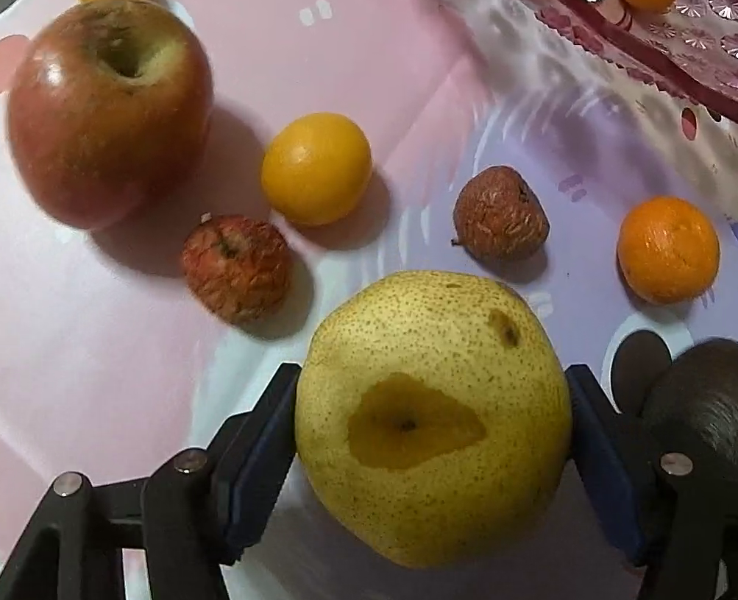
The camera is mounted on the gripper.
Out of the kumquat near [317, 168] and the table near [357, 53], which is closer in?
The kumquat
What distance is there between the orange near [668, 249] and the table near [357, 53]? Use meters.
0.138 meters
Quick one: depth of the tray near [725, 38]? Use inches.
6.7 inches
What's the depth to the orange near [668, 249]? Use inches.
5.3 inches
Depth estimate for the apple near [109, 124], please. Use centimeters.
8.5 centimeters
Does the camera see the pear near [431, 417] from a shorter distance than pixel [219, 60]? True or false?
True
